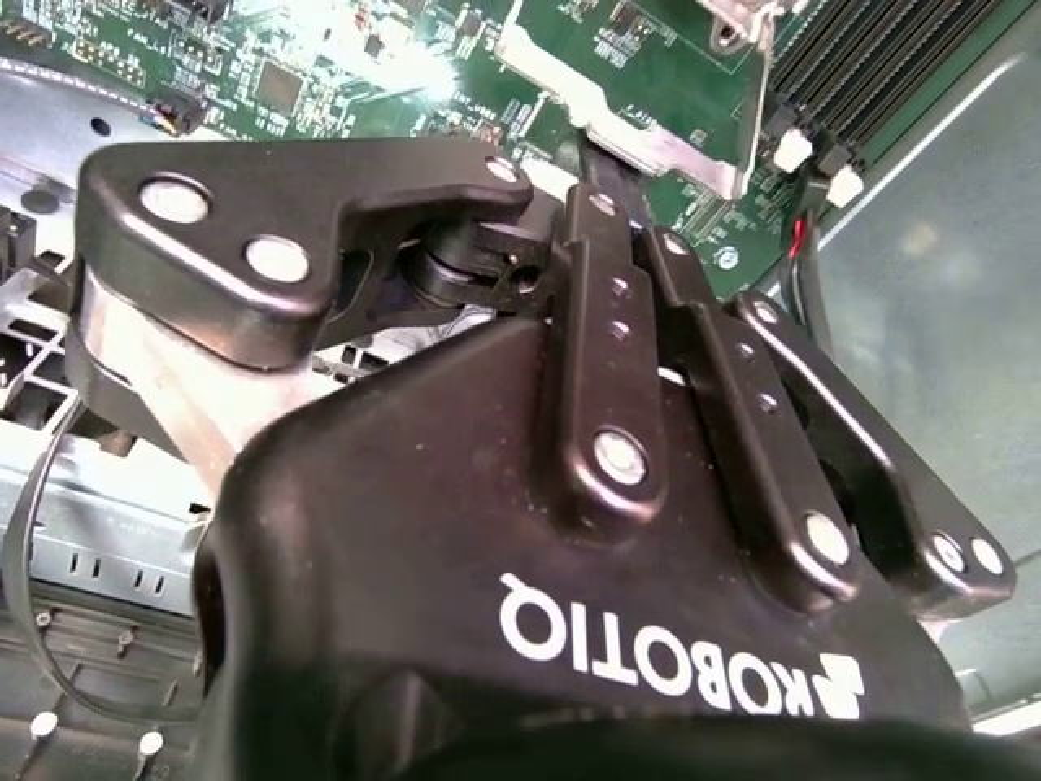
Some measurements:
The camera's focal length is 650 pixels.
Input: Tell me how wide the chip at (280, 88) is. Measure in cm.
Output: ~1.1 cm
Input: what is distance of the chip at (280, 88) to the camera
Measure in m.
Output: ~0.182 m
